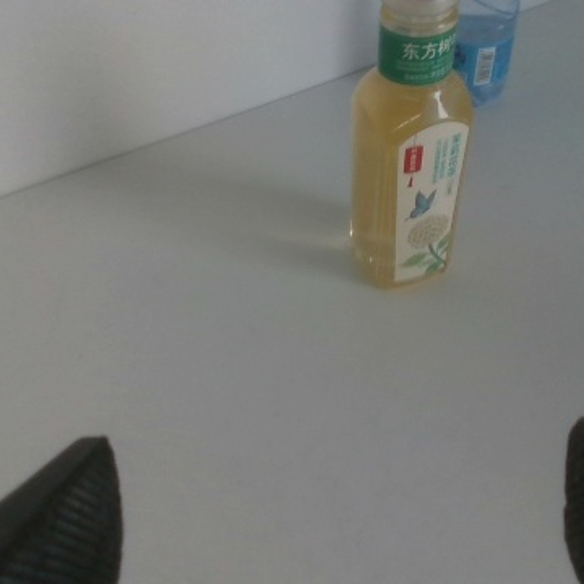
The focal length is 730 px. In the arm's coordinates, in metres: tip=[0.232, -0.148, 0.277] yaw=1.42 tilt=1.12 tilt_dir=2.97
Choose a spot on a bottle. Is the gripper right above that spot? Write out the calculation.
Bottle: at (411, 99)
Spot straight below the gripper: below the image
Error right in the image: about 0.046 m
Error up in the image: about 0.277 m
Image right, in the arm's axes = (cos(yaw), sin(yaw)) = (cos(1.42), sin(1.42)) = (0.150, 0.989)
Image up, in the arm's axes = (-sin(yaw), cos(yaw)) = (-0.989, 0.150)
Move = error right * image right + error up * image up = 0.046 * (0.150, 0.989) + 0.277 * (-0.989, 0.150) = (-0.267, 0.087) m
Goal = tip + move = (0.232, -0.148) + (-0.267, 0.087) = (-0.035, -0.061) m
Length of the move = sqrt((-0.267)^2 + 0.087^2) = 0.281 m
Lined up (within 0.02 m)? 0.281 >= 0.02, so no
